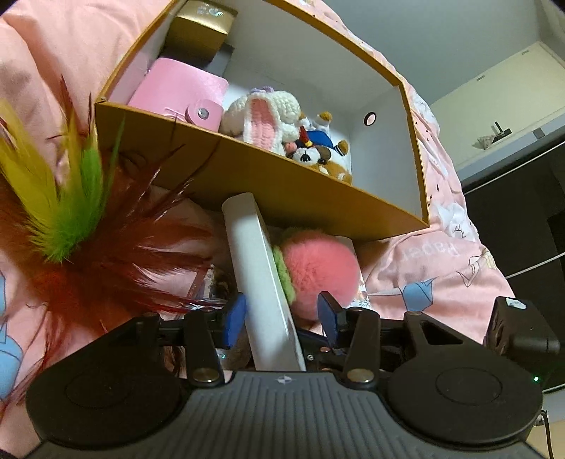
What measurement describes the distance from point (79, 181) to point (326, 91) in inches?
13.42

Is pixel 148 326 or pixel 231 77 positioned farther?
pixel 231 77

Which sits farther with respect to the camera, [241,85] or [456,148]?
[456,148]

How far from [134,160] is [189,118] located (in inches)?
2.34

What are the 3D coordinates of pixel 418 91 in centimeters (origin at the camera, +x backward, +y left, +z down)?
(-208.0, -133.0, -143.5)

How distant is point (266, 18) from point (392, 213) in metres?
0.254

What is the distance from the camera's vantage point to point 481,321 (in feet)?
0.729

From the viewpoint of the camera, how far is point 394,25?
4.889ft

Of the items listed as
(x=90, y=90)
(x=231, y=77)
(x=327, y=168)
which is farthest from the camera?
(x=231, y=77)

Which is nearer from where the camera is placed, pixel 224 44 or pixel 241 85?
pixel 224 44

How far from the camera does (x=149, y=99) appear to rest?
0.163 m

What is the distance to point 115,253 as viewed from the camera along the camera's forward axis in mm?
115

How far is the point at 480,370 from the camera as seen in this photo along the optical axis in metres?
0.050

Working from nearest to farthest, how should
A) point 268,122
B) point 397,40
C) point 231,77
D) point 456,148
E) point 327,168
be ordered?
point 268,122 < point 327,168 < point 231,77 < point 397,40 < point 456,148

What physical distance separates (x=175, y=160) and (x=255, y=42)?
8.67 inches

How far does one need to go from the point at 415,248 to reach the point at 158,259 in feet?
0.895

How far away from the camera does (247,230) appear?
18.3cm

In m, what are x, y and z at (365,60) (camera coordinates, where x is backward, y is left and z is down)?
(-0.269, -0.104, -0.223)

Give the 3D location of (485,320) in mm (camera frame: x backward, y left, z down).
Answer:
(-222, -228, 96)

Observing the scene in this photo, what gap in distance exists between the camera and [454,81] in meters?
1.878

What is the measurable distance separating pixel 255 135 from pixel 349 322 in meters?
0.154

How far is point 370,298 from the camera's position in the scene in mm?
278

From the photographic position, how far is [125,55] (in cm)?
10.7
